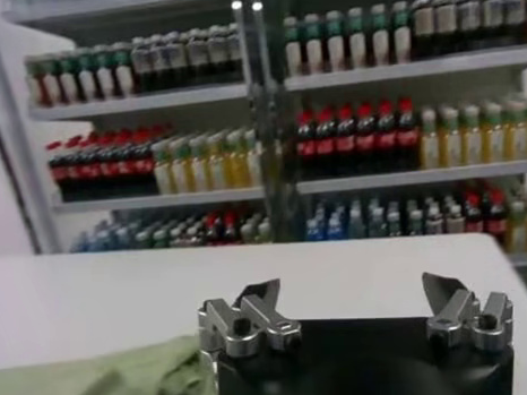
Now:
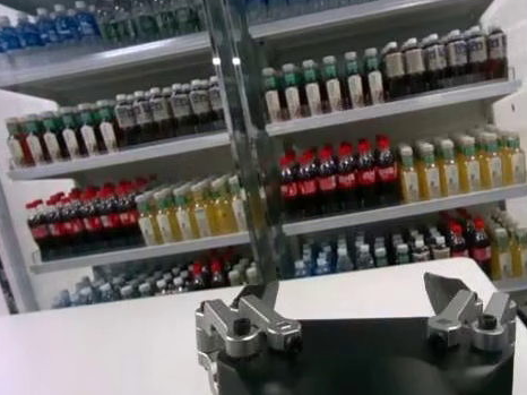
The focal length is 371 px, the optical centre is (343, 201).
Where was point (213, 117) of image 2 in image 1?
[231, 67]
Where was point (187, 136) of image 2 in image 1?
[204, 85]
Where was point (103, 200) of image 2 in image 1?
[120, 146]
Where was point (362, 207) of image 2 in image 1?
[378, 171]
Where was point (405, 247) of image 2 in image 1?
[419, 213]
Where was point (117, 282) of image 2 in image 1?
[133, 227]
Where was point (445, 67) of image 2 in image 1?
[477, 27]
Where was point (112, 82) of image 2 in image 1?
[130, 23]
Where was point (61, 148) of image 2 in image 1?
[79, 90]
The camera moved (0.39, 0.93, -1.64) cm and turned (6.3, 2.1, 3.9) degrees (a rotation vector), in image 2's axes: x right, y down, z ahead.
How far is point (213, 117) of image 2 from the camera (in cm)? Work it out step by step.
In image 1: (231, 67)
Lens distortion: small
With the camera's turn undone = (231, 67) rotated by (-6.3, -2.1, -3.9) degrees = (212, 118)
Disparity in x = 212 − 213 = -1 px, too small to triangulate
Estimated depth ≈ 135.0 cm
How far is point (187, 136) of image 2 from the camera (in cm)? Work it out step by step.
In image 1: (204, 85)
Lens distortion: small
With the camera's turn undone = (204, 85) rotated by (-6.3, -2.1, -3.9) degrees = (186, 137)
Disparity in x = 186 − 187 = -1 px, too small to triangulate
Estimated depth ≈ 134.4 cm
